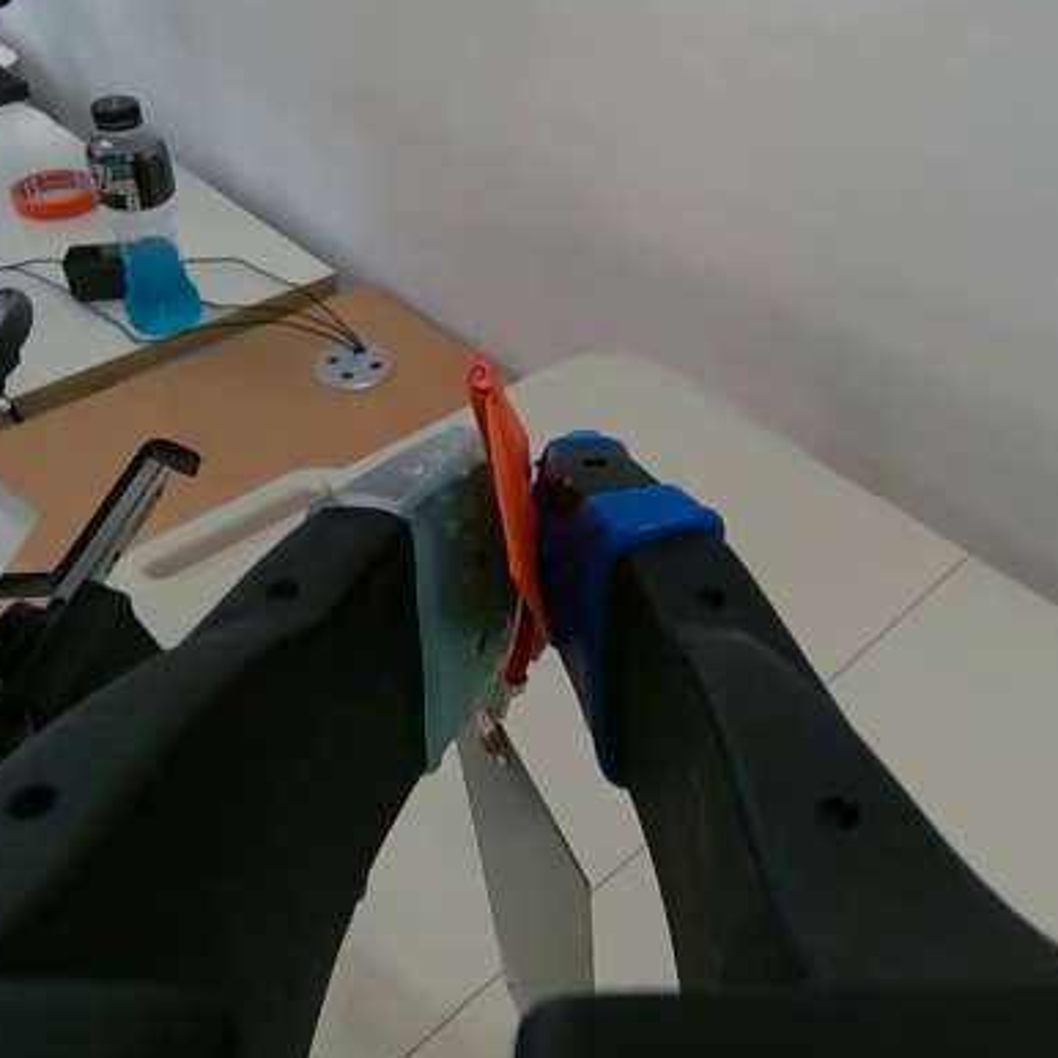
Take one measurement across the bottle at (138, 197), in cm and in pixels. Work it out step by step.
Physical size ≈ 22.8 cm
Edges: (113, 98), (174, 334)
Size in pixels = √((174 - 113)² + (334 - 98)²) = 244 px
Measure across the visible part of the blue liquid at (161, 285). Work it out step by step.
Physical size ≈ 9.5 cm
Edges: (158, 238), (165, 336)
Size in pixels = √((165 - 158)² + (336 - 238)²) = 98 px
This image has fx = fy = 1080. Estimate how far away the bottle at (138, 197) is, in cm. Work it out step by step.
Distance = focal length × physical size / size in pixels = 1080 × 22.8 / 244 = 100.9 cm
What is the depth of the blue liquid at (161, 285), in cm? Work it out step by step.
Distance = focal length × physical size / size in pixels = 1080 × 9.5 / 98 = 104.7 cm
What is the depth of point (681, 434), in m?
0.634
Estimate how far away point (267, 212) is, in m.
1.243
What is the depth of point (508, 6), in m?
0.823
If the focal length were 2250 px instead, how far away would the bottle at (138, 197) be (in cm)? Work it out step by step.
Distance = focal length × physical size / size in pixels = 2250 × 22.8 / 244 = 210.2 cm
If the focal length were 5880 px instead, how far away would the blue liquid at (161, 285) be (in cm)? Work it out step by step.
Distance = focal length × physical size / size in pixels = 5880 × 9.5 / 98 = 570.0 cm
